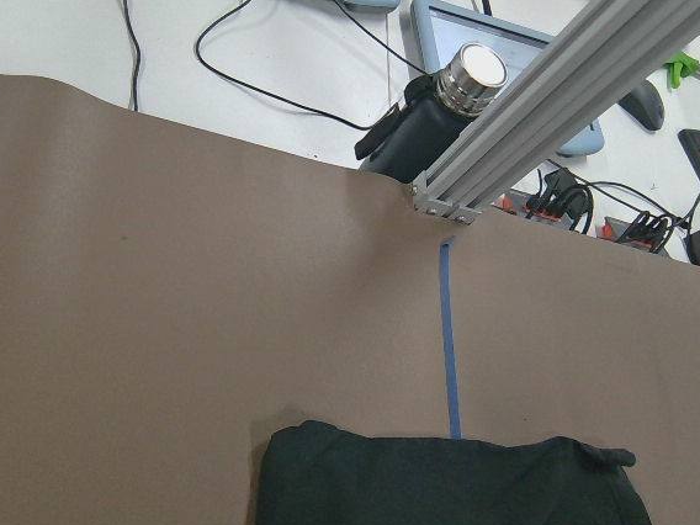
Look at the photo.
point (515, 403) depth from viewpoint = 19.9 in
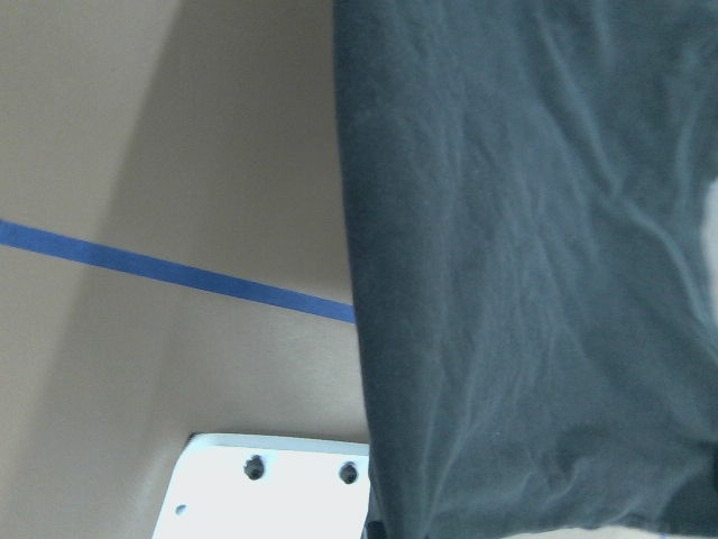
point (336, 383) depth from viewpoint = 11.5 in
